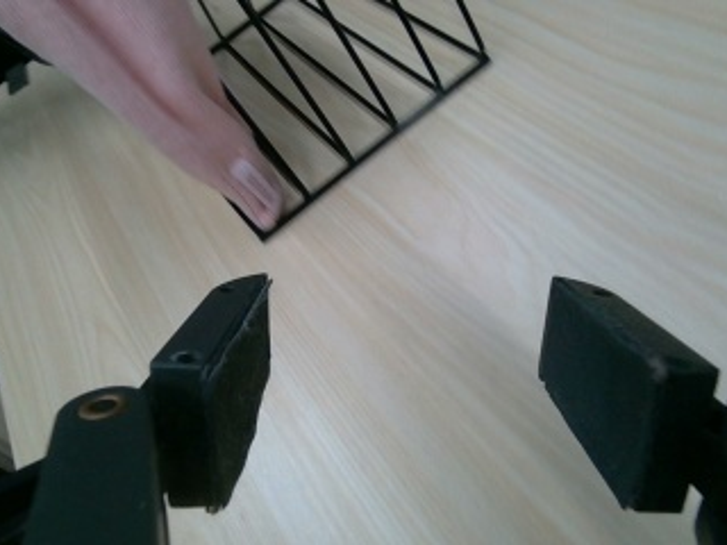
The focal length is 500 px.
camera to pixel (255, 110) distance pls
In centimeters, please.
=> 32.3
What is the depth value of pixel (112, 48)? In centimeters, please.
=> 19.1
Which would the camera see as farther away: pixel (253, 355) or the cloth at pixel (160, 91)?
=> cloth at pixel (160, 91)
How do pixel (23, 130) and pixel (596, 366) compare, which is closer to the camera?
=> pixel (596, 366)
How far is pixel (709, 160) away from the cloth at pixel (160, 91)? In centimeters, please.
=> 23.1
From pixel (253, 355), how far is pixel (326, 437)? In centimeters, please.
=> 12.8
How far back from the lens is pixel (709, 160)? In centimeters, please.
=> 20.6
